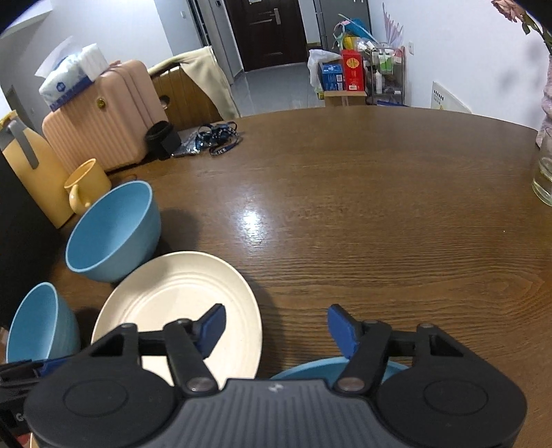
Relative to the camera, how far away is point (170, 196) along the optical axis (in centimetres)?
39.8

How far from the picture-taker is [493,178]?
0.29 metres

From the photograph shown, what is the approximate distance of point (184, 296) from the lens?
26.1 centimetres

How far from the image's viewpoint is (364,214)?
292mm

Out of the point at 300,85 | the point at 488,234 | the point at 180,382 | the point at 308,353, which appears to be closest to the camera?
the point at 180,382

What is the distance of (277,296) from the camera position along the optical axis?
0.25 metres

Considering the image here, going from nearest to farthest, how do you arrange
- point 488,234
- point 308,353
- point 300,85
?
1. point 308,353
2. point 488,234
3. point 300,85

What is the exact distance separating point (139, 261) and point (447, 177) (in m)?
0.43

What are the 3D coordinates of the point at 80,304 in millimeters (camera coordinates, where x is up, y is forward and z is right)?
(-84, 294, -298)

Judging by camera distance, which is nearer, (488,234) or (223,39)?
(488,234)

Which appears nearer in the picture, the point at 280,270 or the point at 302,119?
the point at 280,270

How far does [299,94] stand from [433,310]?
3109mm

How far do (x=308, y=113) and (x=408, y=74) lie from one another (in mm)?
1545

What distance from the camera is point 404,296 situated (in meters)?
0.22

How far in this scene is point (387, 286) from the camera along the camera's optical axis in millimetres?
231

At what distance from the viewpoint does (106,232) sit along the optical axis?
0.33m

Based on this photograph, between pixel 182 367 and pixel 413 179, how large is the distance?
358mm

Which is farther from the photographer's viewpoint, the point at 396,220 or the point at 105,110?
the point at 105,110

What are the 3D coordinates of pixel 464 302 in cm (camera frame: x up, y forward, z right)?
(-5.3, 20.0, 18.5)

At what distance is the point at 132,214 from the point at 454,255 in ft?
1.40

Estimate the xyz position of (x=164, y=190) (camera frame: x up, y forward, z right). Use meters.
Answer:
(0.104, 0.416, -0.203)

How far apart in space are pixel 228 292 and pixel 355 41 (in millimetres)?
2157

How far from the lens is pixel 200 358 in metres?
0.07
